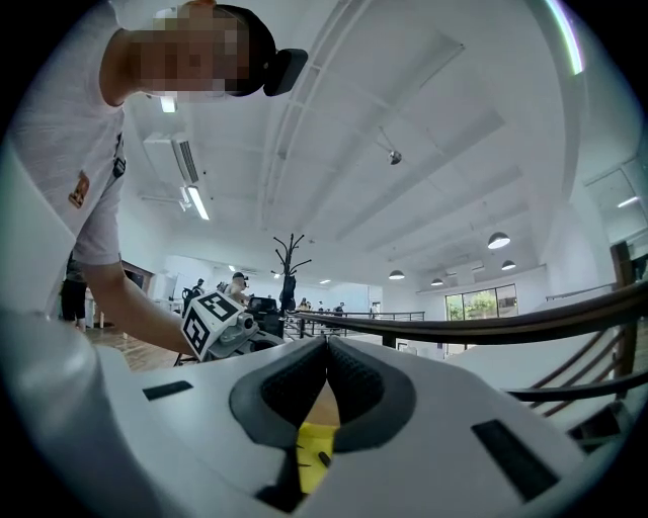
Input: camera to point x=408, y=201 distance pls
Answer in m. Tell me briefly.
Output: The distance from the camera to point x=408, y=201 is 3.97 m.
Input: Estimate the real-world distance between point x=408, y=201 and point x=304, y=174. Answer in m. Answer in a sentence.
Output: A string stretched from point x=408, y=201 to point x=304, y=174 would measure 3.02 m.
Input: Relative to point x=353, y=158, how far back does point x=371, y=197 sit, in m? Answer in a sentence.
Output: Point x=371, y=197 sits deeper in the scene than point x=353, y=158, by 1.22 m.
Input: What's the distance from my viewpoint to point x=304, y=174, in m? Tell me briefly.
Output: The camera's distance to point x=304, y=174 comes out to 3.38 m.
